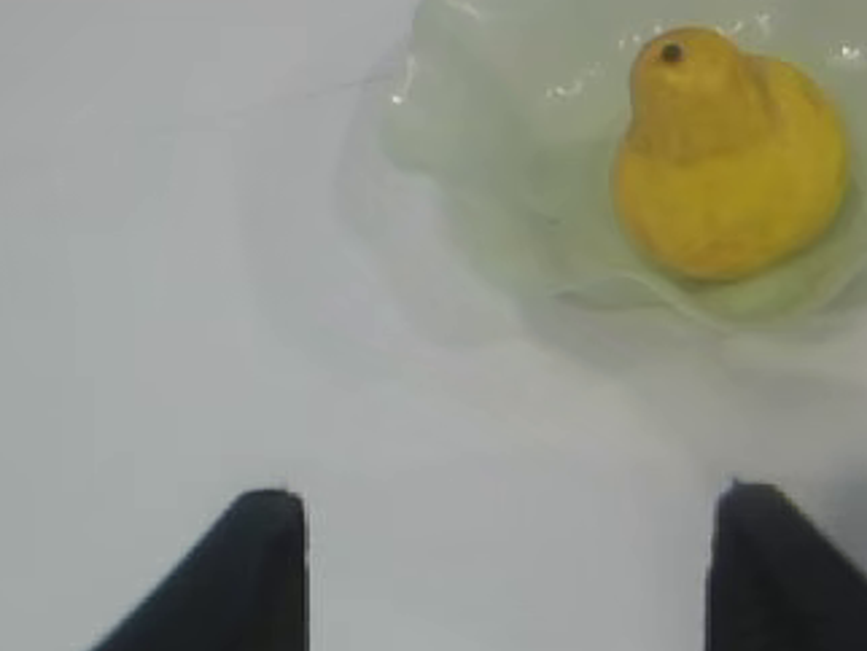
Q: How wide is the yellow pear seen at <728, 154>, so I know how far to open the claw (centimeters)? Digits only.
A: 7.0
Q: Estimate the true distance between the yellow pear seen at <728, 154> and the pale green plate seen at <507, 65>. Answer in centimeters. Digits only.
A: 11.8
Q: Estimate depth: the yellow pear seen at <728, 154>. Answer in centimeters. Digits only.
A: 39.1
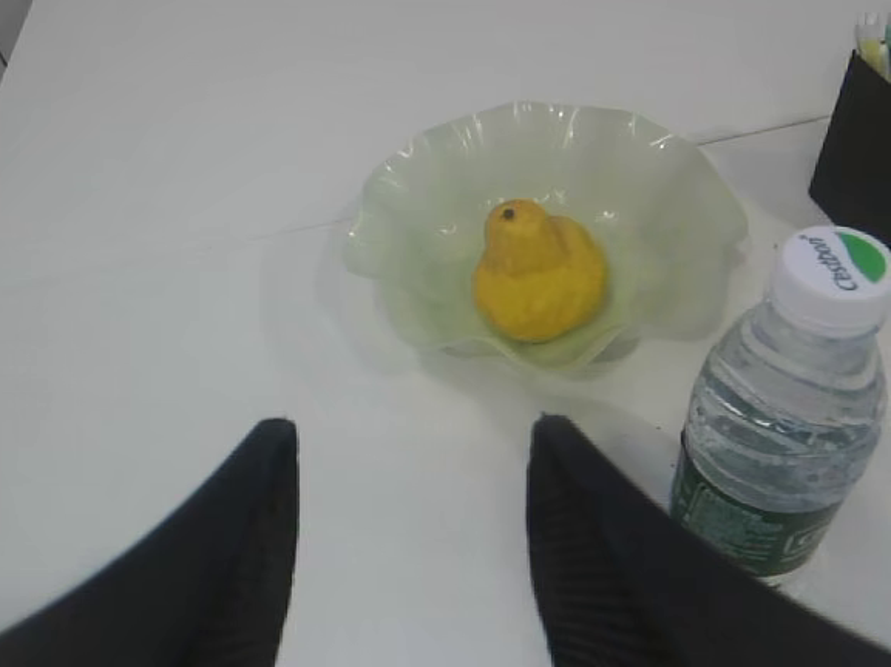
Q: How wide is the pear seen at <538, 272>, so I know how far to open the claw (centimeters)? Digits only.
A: 6.9
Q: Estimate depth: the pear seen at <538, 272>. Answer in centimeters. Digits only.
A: 39.6
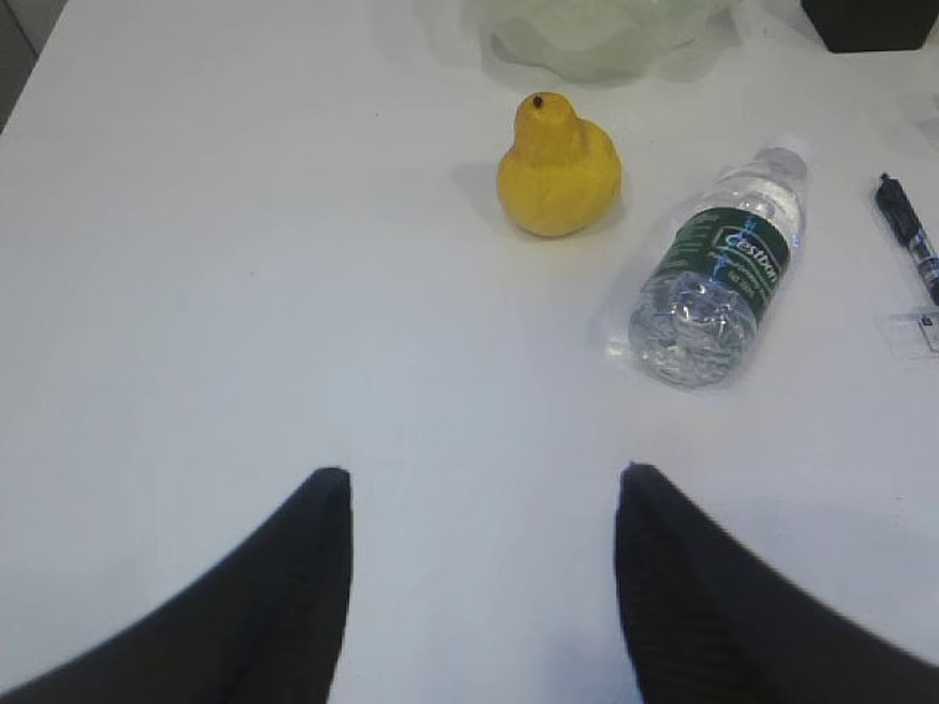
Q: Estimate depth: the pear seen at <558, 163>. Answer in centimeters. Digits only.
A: 40.8
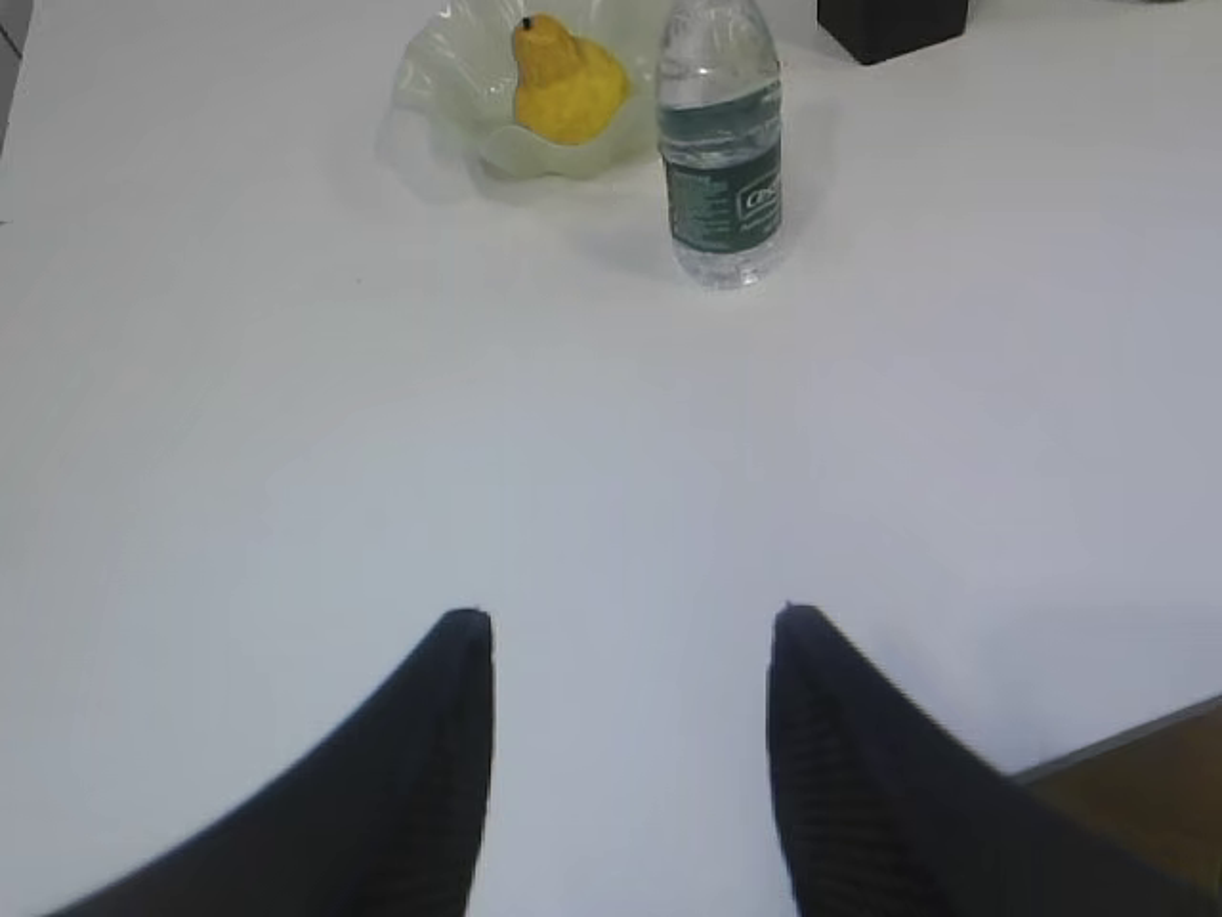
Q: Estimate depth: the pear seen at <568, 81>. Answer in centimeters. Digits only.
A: 56.0
